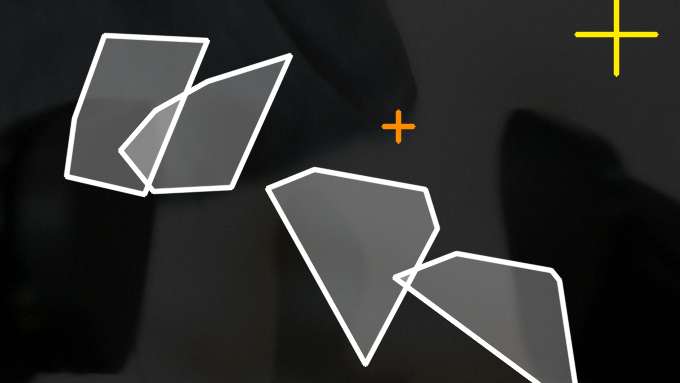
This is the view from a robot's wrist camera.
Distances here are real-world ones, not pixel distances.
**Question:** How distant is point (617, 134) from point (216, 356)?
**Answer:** About 12.7 cm.

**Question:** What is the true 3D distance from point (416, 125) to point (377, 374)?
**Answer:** About 7.0 cm.

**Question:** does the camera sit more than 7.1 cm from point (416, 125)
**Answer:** Yes.

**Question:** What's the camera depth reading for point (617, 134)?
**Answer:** About 16.0 cm.

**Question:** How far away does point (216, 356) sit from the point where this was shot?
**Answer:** About 18.6 cm.

